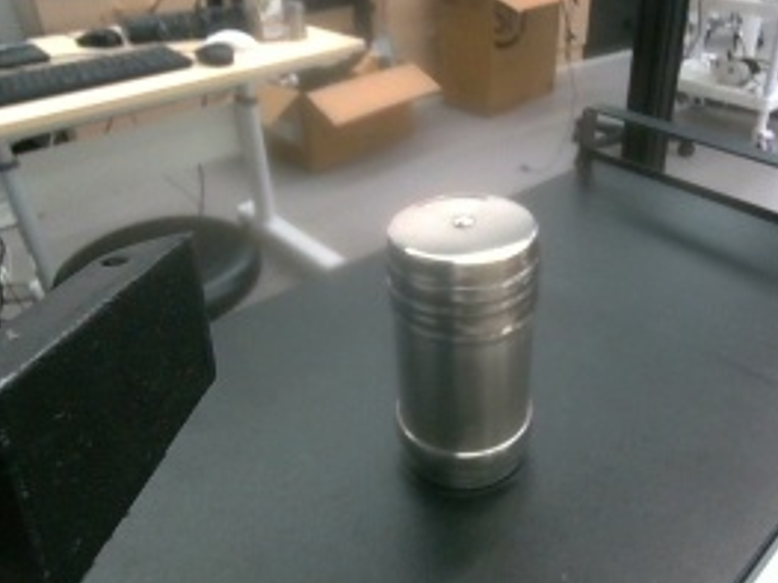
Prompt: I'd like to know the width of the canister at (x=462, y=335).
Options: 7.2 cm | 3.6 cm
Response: 3.6 cm

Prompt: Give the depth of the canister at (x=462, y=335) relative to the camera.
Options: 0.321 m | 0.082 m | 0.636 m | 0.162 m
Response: 0.162 m

